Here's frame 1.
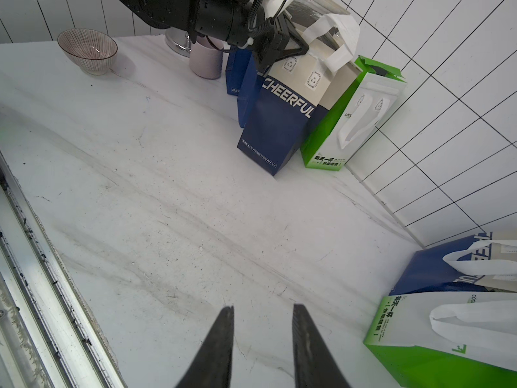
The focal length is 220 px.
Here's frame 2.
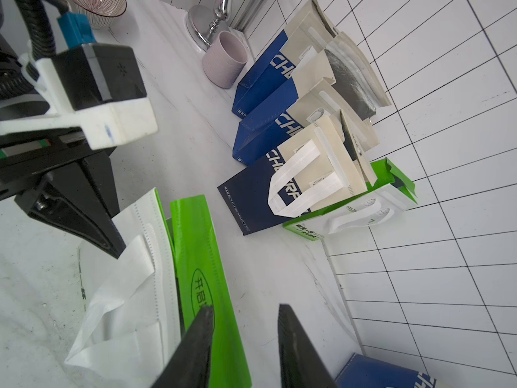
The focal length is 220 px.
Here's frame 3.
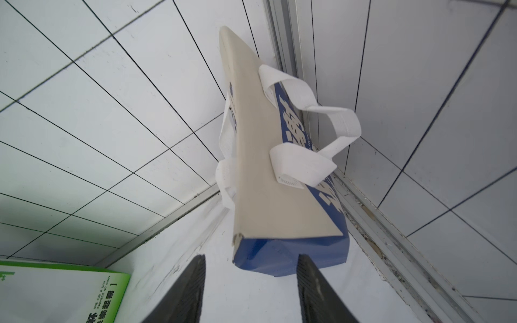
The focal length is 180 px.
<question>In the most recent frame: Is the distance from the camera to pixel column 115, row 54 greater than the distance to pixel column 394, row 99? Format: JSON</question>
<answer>{"answer": true}</answer>
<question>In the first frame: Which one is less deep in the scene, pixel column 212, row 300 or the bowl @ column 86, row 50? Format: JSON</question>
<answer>{"answer": "pixel column 212, row 300"}</answer>
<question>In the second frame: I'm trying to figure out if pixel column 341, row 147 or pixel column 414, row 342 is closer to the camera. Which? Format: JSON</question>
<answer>{"answer": "pixel column 341, row 147"}</answer>
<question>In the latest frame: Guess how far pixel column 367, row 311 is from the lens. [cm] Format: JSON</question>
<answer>{"answer_cm": 23.4}</answer>
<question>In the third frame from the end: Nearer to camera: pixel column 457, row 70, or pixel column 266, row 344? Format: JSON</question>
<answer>{"answer": "pixel column 266, row 344"}</answer>
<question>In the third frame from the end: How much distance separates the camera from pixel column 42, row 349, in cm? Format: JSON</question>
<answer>{"answer_cm": 29.9}</answer>
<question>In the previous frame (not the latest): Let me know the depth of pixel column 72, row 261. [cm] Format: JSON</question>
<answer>{"answer_cm": 29.3}</answer>
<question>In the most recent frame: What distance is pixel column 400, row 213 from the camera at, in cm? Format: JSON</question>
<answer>{"answer_cm": 26.6}</answer>
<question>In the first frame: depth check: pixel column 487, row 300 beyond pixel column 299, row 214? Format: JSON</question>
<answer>{"answer": false}</answer>
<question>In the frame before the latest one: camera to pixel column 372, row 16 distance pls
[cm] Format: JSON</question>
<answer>{"answer_cm": 53.7}</answer>
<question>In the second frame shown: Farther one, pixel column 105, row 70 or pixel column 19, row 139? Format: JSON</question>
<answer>{"answer": "pixel column 19, row 139"}</answer>
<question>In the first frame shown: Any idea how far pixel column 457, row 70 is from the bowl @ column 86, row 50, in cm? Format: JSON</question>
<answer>{"answer_cm": 87.1}</answer>
